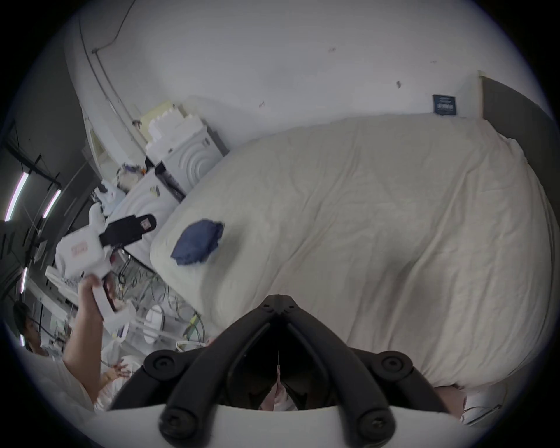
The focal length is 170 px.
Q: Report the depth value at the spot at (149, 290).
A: Around 1418 mm.
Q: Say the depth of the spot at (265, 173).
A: Around 709 mm.
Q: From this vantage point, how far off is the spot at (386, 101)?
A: Around 687 mm.
